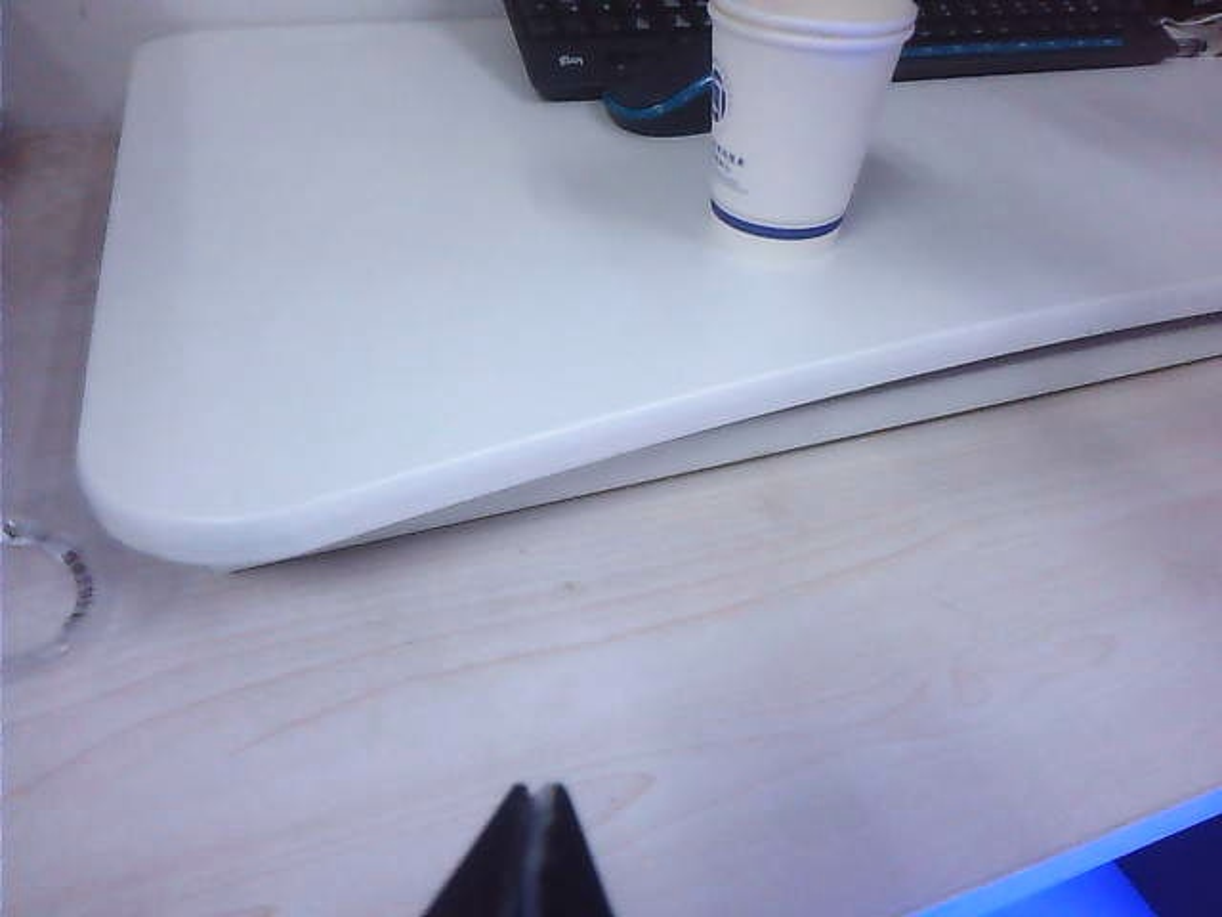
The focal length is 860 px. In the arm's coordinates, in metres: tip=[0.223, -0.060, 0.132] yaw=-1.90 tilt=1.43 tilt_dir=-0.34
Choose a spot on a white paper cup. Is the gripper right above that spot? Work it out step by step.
White paper cup: at (804, 67)
Going straight down, the gripper lands: below the image
Gap right in the image ≈ 0.066 m
Gap up in the image ≈ 0.258 m
Image right, in the arm's axes = (cos(yaw), sin(yaw)) = (cos(-1.90), sin(-1.90)) = (-0.323, -0.946)
Image up, in the arm's axes = (-sin(yaw), cos(yaw)) = (0.946, -0.323)
Move = gap right * image right + gap up * image up = 0.066 * (-0.323, -0.946) + 0.258 * (0.946, -0.323) = (0.223, -0.146) m
Goal = tip + move = (0.223, -0.060) + (0.223, -0.146) = (0.446, -0.206) m
Distance to move = sqrt(0.223^2 + (-0.146)^2) = 0.267 m
Lined up (within 0.02 m)? 0.267 >= 0.02, so no
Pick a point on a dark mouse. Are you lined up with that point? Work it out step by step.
Dark mouse: at (659, 100)
Going straight down, the gripper lands: below the image
Gap right in the image ≈ 0.024 m
Gap up in the image ≈ 0.410 m
Image right, in the arm's axes = (cos(yaw), sin(yaw)) = (cos(-1.90), sin(-1.90)) = (-0.323, -0.946)
Image up, in the arm's axes = (-sin(yaw), cos(yaw)) = (0.946, -0.323)
Move = gap right * image right + gap up * image up = 0.024 * (-0.323, -0.946) + 0.410 * (0.946, -0.323) = (0.380, -0.155) m
Goal = tip + move = (0.223, -0.060) + (0.380, -0.155) = (0.603, -0.215) m
Distance to move = sqrt(0.380^2 + (-0.155)^2) = 0.410 m
Lined up (within 0.02 m)? 0.410 >= 0.02, so no
